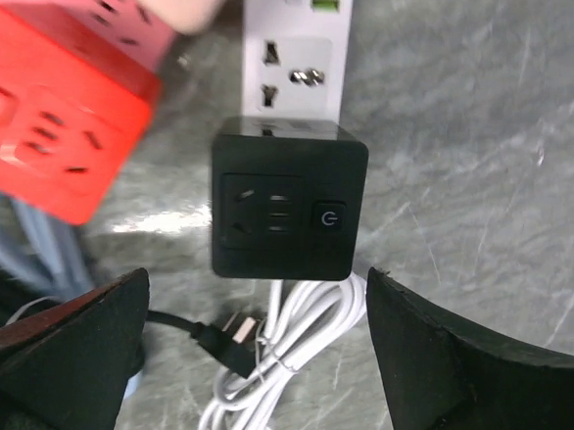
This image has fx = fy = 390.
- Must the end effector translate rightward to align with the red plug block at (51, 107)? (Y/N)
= N
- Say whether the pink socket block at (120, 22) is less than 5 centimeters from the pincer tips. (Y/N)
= N
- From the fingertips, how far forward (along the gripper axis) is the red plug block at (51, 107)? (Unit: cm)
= 3.5
